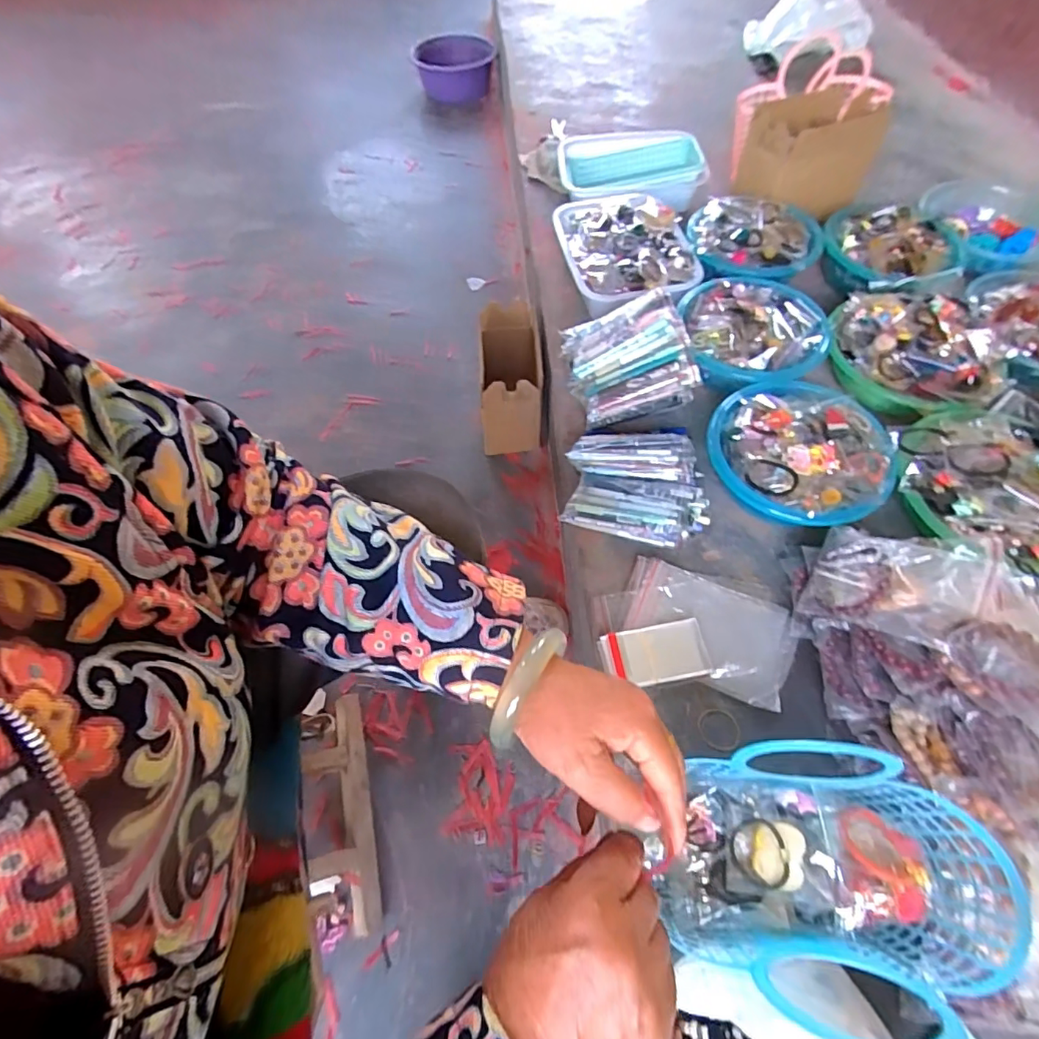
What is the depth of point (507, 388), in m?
0.940
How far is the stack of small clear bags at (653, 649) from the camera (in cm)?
61.4
